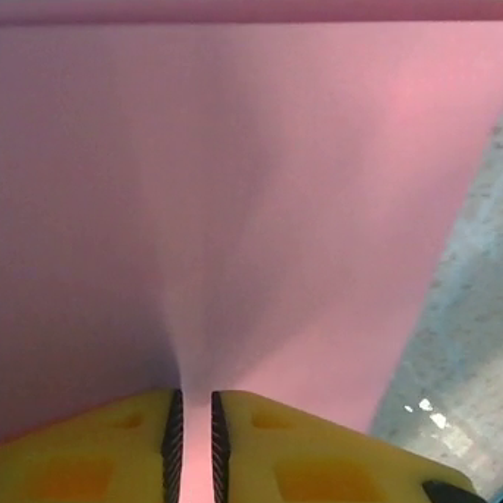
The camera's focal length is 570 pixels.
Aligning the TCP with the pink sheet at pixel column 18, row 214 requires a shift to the left.
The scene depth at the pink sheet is 5.7 cm.
